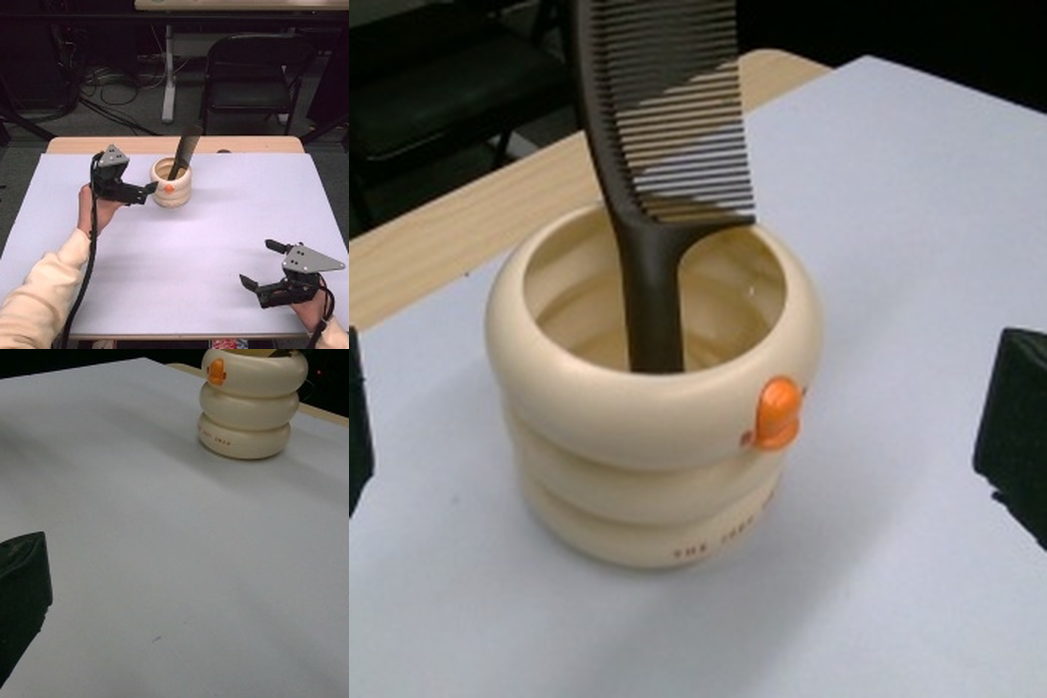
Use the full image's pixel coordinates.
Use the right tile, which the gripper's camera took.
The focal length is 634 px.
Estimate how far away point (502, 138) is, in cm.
149.2
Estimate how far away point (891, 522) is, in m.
0.239
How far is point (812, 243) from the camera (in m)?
0.352
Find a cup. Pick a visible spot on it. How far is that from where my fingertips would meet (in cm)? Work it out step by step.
Where the fingertips would meet: pixel (685, 360), depth ≈ 11.2 cm
Cup: pixel (653, 422), depth ≈ 16.1 cm
Forward = object depth − fingertip depth = 16.1 − 11.2 = 4.9 cm
Right of the fingertips ≈ -0.4 cm
Down from the fingertips ≈ 1.7 cm
Distance = √(forward² + right² + down²) = √(4.9² + (-0.4)² + 1.7²) = 5.2 cm
